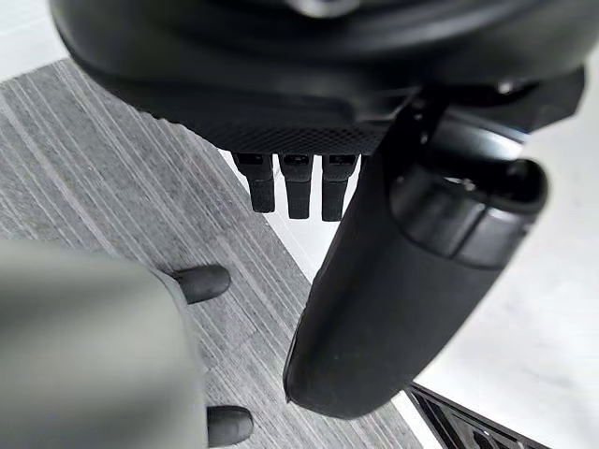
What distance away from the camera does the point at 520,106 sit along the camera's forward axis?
0.044 m

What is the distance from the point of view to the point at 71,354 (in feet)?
0.338

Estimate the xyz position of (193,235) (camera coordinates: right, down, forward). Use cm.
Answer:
(-23.9, -0.5, 56.0)

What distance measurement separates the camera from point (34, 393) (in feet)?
0.282

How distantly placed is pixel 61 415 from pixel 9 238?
1.905ft

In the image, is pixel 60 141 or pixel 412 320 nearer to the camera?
pixel 412 320

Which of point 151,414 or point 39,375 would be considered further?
point 151,414

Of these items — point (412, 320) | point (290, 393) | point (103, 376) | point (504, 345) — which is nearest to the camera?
point (412, 320)

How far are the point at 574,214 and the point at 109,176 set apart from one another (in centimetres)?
64.9

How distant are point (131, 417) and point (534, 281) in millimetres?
231

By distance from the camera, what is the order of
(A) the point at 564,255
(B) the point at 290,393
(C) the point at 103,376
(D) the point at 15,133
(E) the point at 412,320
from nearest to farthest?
(E) the point at 412,320 < (B) the point at 290,393 < (C) the point at 103,376 < (A) the point at 564,255 < (D) the point at 15,133

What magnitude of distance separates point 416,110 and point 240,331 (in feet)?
1.903

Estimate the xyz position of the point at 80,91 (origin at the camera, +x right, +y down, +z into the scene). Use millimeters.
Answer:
(-436, -274, 520)

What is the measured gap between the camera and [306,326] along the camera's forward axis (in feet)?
0.200

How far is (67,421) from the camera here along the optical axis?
0.287 ft

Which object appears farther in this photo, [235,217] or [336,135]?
[235,217]

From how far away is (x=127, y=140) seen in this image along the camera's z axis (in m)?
0.540

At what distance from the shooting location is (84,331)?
0.114 meters

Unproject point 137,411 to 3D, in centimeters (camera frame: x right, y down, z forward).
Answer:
(-6.9, 6.9, 11.0)

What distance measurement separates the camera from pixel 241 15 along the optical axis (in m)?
0.038

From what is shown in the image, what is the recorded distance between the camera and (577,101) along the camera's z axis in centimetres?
5.6

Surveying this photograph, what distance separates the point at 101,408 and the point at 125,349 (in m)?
0.028

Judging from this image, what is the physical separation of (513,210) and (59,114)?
0.716 m
